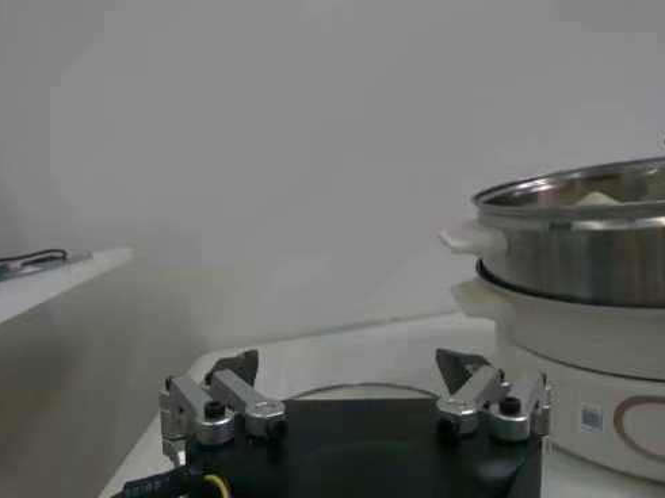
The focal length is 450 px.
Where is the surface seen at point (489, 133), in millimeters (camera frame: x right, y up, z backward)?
(246, 181, -700)

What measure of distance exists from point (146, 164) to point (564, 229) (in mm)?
618

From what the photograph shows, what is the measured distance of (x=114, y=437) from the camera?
80.7 cm

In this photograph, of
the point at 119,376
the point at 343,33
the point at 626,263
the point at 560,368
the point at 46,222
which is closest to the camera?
the point at 626,263

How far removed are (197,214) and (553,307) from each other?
1.822 ft

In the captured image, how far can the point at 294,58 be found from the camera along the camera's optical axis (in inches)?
26.83

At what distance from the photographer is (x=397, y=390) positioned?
1.743 feet

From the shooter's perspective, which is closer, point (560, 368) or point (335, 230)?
point (560, 368)

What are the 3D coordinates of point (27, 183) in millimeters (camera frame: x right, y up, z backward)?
(-501, 108, -718)

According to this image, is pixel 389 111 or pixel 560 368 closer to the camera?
pixel 560 368

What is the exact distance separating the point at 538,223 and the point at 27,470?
982 mm

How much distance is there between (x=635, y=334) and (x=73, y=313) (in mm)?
803

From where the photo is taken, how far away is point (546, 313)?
36.1 cm

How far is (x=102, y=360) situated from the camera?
778 millimetres

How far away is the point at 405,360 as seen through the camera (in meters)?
0.61

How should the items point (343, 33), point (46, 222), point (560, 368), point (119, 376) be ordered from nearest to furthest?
point (560, 368), point (343, 33), point (46, 222), point (119, 376)

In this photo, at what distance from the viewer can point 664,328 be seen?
304 millimetres

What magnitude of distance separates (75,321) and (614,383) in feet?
2.59

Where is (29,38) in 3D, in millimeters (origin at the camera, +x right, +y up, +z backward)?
(-470, 326, -678)

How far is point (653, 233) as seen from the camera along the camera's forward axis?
29.1cm

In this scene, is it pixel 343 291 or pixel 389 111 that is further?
pixel 343 291

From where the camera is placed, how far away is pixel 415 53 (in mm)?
678

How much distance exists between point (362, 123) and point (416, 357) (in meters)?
0.36
